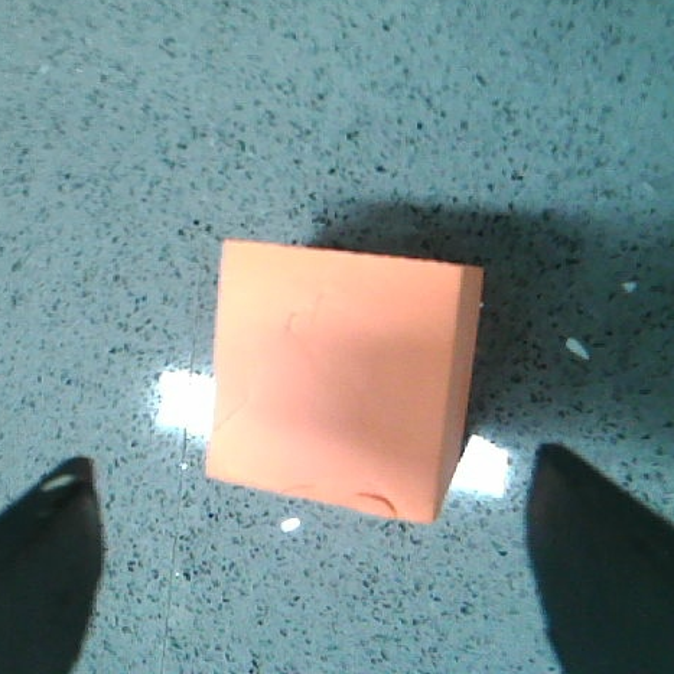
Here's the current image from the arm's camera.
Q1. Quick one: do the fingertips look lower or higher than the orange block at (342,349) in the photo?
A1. lower

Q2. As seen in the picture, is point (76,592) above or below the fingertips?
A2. below

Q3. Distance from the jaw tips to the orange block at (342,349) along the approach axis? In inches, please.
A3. 2.1 inches

